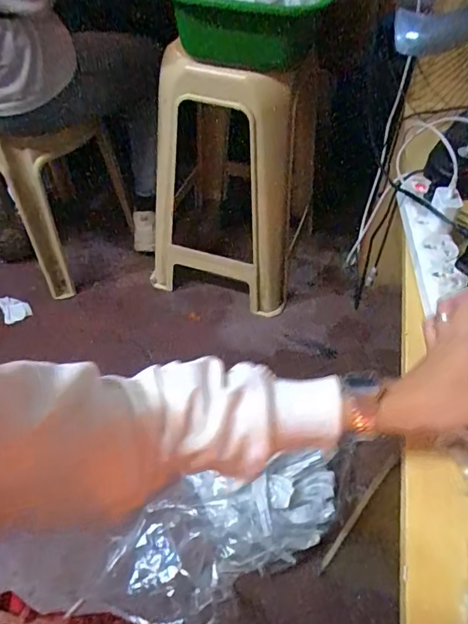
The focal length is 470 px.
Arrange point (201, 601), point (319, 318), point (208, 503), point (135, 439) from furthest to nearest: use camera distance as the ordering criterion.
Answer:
point (319, 318) > point (208, 503) > point (201, 601) > point (135, 439)

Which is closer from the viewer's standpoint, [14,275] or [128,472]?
[128,472]

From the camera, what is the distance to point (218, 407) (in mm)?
367

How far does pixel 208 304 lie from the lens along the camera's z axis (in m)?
1.309

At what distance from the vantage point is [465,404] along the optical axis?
1.170 ft

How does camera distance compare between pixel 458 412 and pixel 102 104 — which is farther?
pixel 102 104

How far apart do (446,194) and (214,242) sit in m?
1.042

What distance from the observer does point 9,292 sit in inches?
53.11

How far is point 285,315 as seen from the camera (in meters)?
1.271

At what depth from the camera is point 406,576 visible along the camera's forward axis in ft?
1.188

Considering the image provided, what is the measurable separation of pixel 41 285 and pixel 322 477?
0.905m

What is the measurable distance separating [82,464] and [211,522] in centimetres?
58.2

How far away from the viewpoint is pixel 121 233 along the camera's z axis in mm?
1303

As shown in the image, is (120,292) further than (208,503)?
Yes

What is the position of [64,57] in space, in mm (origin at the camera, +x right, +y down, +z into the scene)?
(-292, -439, 804)

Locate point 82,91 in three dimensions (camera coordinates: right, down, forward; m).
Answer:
(-0.281, -0.410, 0.869)

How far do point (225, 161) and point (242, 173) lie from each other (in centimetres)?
7.6

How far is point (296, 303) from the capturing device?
1279mm

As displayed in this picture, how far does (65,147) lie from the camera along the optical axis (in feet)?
3.310

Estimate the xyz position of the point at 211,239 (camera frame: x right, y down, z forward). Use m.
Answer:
(-0.071, -0.240, 1.534)

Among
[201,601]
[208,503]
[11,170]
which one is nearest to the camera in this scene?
[201,601]

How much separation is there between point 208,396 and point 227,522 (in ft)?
1.847

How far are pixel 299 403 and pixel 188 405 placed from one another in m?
0.090
